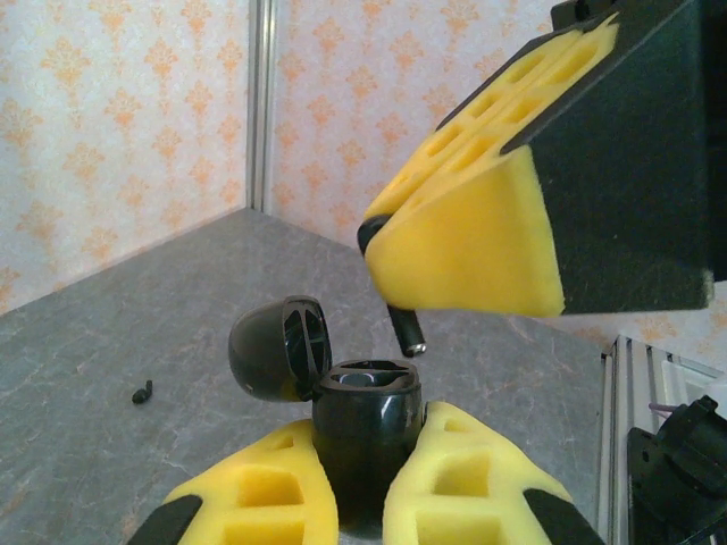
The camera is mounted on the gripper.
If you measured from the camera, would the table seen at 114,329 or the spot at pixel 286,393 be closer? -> The spot at pixel 286,393.
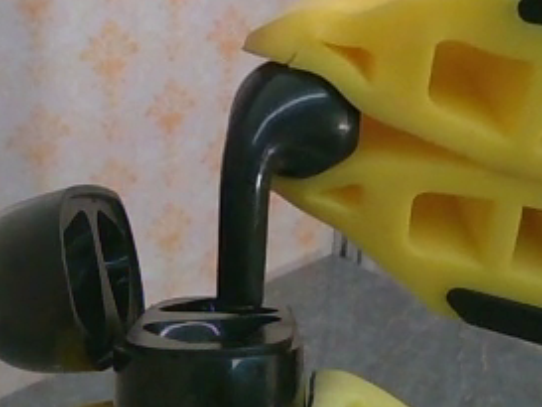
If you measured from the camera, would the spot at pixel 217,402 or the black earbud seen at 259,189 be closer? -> The spot at pixel 217,402.
